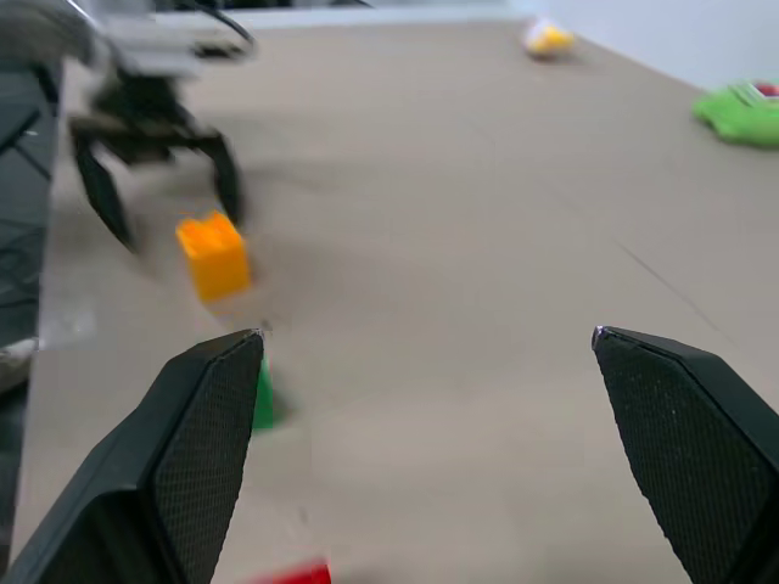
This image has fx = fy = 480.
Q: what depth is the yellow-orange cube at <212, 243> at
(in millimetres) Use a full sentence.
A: Seen from the camera, the yellow-orange cube at <212, 243> lies at a depth of 266 mm.
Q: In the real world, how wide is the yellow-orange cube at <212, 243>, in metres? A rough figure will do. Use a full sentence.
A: A grasp on the yellow-orange cube at <212, 243> requires a jaw opening of about 0.03 m.
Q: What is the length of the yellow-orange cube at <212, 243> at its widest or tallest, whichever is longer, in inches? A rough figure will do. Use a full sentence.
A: Tip to tip, the yellow-orange cube at <212, 243> measures about 2 in.
